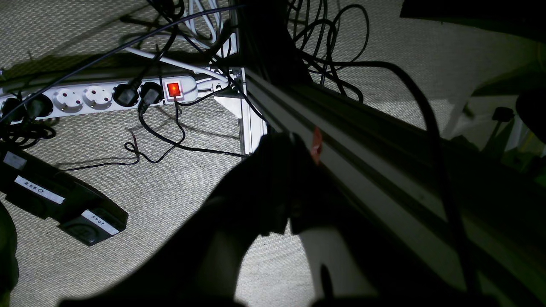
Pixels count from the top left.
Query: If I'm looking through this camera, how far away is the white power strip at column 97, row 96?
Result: About 401 millimetres
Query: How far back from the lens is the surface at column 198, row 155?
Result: About 533 millimetres
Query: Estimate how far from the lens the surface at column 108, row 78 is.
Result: About 401 millimetres
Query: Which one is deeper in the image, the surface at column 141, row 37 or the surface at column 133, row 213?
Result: The surface at column 133, row 213
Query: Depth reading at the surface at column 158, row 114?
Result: About 472 millimetres
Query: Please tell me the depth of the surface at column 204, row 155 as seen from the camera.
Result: About 537 millimetres
